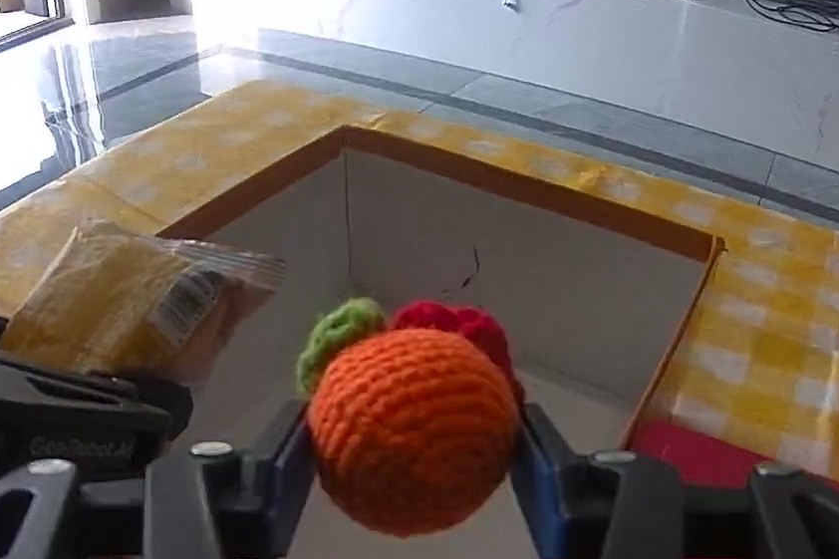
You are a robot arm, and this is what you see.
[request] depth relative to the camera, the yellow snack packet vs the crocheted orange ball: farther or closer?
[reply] farther
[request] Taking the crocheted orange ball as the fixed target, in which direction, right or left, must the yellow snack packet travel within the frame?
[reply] right
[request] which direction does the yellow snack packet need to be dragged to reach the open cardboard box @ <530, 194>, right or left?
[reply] right
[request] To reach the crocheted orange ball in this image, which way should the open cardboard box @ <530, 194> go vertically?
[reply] down
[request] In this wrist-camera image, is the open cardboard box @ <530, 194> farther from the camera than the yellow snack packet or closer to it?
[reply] farther
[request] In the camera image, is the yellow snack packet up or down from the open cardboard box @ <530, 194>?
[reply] down
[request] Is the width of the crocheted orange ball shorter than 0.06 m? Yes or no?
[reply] yes
